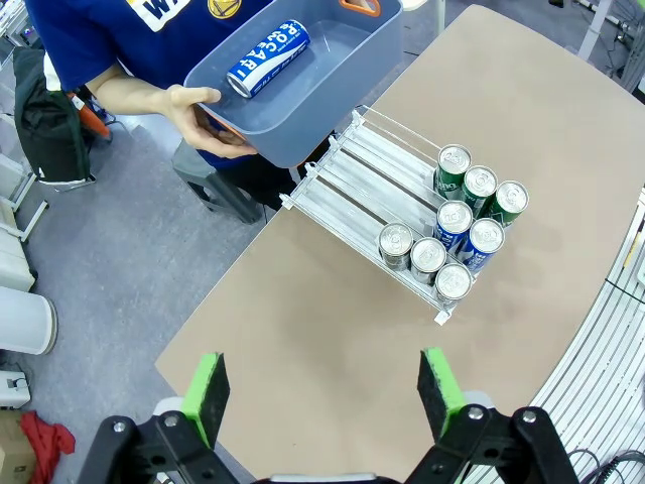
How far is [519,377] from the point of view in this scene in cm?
53.5

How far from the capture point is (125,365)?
1.640 meters

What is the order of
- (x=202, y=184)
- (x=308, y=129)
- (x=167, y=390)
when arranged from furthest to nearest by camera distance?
(x=167, y=390), (x=202, y=184), (x=308, y=129)

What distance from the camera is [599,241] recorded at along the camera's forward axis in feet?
1.829

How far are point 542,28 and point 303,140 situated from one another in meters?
2.281

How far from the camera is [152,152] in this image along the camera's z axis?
1.979 meters

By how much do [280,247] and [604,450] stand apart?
861 mm

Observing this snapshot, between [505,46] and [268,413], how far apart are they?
957mm

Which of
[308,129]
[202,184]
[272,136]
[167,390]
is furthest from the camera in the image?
[167,390]

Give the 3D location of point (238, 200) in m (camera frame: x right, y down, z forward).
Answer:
(-0.365, -0.191, 1.517)

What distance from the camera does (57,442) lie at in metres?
1.568

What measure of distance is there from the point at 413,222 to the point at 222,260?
1.237 m

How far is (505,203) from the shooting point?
481mm

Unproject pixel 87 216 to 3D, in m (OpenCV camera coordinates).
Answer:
(-1.506, -0.182, 1.971)

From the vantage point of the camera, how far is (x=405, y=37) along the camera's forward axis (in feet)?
6.074

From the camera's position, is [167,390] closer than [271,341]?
No

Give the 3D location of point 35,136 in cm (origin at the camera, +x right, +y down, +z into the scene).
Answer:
(-160.1, -60.2, 150.0)

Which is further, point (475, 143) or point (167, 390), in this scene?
point (167, 390)

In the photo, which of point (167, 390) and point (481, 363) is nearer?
point (481, 363)

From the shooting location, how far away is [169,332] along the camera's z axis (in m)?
1.642

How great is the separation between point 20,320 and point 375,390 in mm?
2006

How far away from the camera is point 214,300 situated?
691 millimetres

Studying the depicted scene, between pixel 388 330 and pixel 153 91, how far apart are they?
0.550 m
